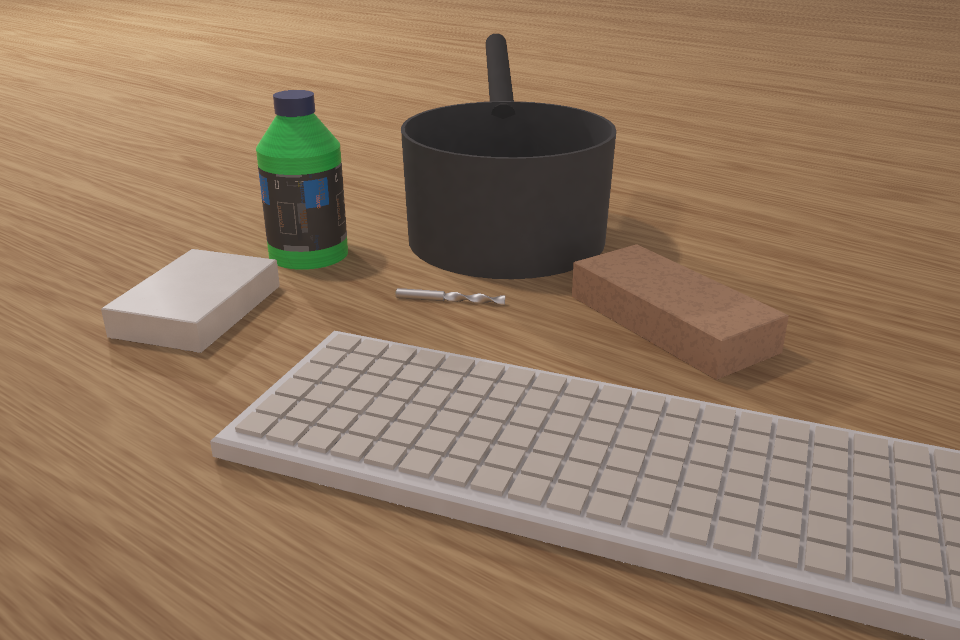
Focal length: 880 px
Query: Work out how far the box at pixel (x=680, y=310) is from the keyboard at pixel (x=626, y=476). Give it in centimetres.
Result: About 16.6 centimeters.
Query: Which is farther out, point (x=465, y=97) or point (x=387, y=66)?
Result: Point (x=387, y=66).
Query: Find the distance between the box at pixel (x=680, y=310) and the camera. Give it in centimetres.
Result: About 55.7 centimeters.
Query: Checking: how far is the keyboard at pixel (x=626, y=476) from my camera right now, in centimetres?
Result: About 42.4 centimeters.
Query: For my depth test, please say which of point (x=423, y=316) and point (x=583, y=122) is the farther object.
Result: Point (x=583, y=122).
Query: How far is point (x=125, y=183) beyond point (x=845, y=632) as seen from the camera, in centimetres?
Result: About 50.6 centimeters.
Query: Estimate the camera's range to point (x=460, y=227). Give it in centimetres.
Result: About 65.5 centimeters.
